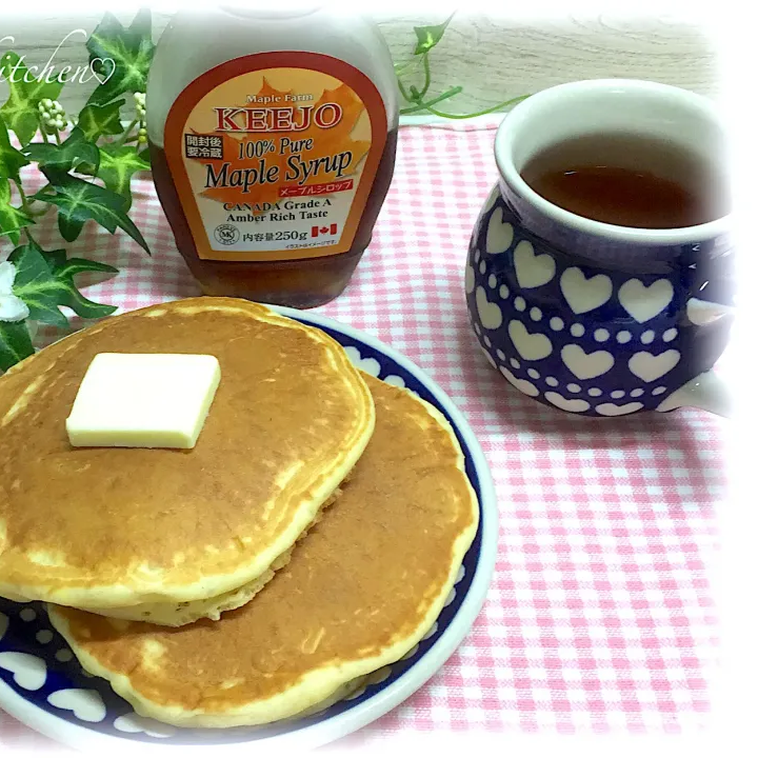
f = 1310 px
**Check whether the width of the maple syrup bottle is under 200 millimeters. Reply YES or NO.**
YES

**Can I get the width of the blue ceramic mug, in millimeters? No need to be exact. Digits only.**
100

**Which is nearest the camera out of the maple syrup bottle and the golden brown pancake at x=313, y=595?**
golden brown pancake

